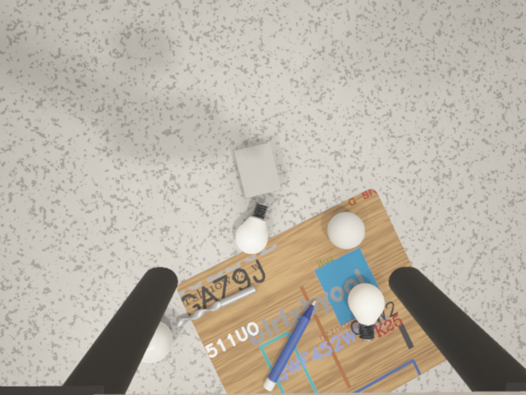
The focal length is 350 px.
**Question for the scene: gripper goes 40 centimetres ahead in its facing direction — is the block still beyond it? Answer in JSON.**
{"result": false}

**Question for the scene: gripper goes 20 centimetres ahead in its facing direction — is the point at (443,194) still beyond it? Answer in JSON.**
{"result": true}

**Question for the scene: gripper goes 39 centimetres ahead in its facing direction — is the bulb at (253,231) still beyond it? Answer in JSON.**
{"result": false}

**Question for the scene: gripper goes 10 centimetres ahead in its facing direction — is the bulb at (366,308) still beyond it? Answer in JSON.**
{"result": true}

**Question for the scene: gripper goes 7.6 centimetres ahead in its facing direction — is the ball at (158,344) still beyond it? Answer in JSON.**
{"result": true}

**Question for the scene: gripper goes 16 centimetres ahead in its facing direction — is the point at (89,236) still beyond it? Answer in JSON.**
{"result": true}

